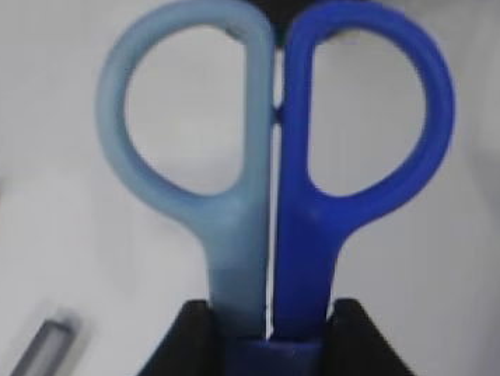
Would you say point (224,293) or point (455,53) is farther from the camera?
Answer: Point (455,53).
Which is at a greater distance from the camera, point (425,174) or point (62,169)?
Answer: Point (62,169).
the depth at point (260,52) (meters)?
Answer: ~0.099m.
the camera and point (127,148) more than 0.2m apart? (yes/no)
Answer: No.
